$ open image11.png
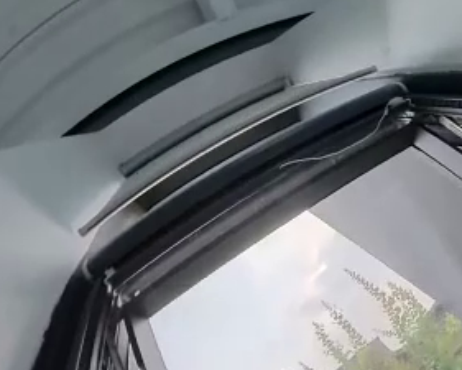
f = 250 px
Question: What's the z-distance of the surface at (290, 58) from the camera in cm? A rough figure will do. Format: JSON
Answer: {"result_cm": 96}

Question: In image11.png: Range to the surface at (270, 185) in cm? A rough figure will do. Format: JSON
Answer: {"result_cm": 40}

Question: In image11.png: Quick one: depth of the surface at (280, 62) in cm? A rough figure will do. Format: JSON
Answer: {"result_cm": 105}

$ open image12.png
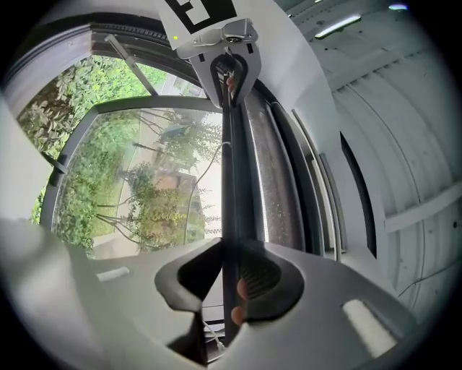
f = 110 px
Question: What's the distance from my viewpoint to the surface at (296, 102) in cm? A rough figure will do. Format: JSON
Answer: {"result_cm": 38}

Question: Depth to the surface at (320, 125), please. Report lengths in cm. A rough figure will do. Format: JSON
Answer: {"result_cm": 48}

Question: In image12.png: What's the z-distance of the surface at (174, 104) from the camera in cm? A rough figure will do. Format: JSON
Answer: {"result_cm": 37}

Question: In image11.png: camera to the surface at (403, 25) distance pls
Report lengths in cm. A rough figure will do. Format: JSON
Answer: {"result_cm": 42}

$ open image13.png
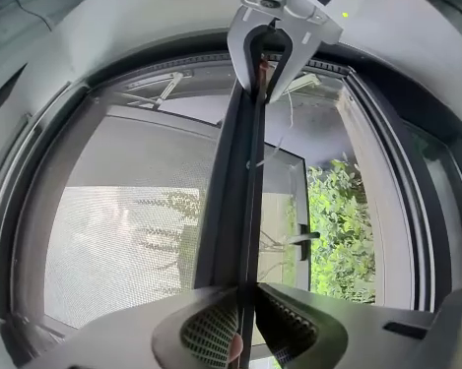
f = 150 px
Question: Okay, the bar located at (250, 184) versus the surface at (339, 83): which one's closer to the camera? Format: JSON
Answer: {"result": "bar located at (250, 184)"}

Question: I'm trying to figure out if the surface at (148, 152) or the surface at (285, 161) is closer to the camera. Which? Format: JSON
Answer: {"result": "surface at (148, 152)"}

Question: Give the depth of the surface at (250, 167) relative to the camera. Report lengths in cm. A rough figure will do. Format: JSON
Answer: {"result_cm": 12}

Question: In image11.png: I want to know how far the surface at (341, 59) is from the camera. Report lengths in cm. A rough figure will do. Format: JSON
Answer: {"result_cm": 68}

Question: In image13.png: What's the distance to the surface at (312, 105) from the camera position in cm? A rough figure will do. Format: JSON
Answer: {"result_cm": 42}

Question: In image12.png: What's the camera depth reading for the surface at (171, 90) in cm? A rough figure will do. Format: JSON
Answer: {"result_cm": 32}

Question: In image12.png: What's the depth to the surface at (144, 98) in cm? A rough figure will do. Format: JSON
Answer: {"result_cm": 31}

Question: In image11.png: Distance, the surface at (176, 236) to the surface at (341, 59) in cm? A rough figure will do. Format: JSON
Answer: {"result_cm": 65}

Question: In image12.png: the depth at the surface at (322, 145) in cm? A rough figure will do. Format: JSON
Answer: {"result_cm": 64}

